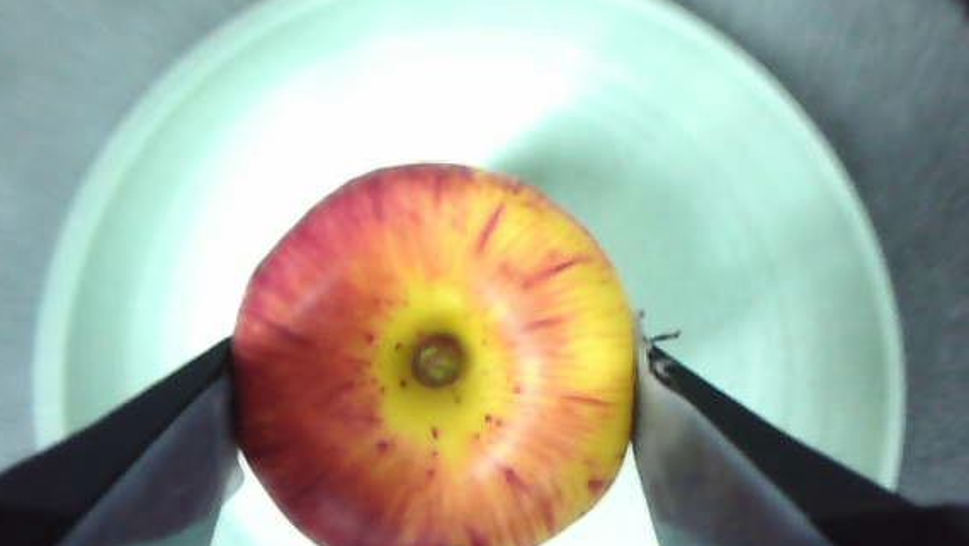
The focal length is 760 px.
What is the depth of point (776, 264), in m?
0.196
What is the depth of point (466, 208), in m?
0.121
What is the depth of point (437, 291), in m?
0.118
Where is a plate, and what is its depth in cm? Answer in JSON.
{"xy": [548, 72], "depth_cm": 20.1}
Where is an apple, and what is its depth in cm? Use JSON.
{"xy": [434, 339], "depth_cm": 11.9}
